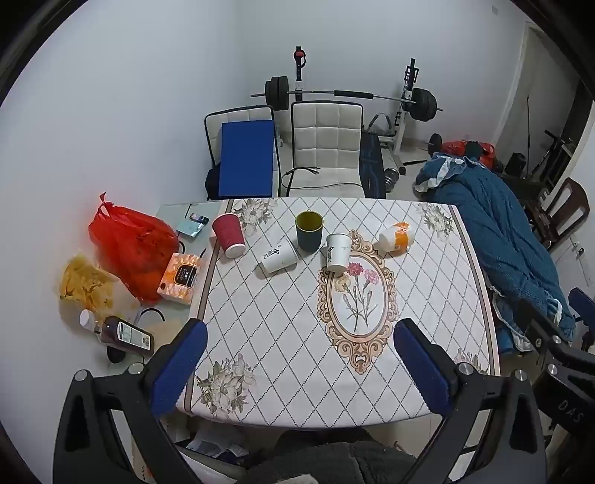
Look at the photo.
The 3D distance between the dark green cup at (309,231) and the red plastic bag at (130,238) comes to 500 millimetres.
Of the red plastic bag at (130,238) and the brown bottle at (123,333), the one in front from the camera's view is the brown bottle.
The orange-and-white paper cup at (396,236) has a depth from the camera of 606 millimetres.
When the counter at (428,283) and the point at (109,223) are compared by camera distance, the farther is the counter at (428,283).
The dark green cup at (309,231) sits 576 millimetres from the camera.
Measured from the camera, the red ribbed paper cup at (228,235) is 632 millimetres away.
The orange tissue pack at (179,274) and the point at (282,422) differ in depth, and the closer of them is the point at (282,422).
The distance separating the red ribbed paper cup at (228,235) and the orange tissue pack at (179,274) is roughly 180 millimetres.
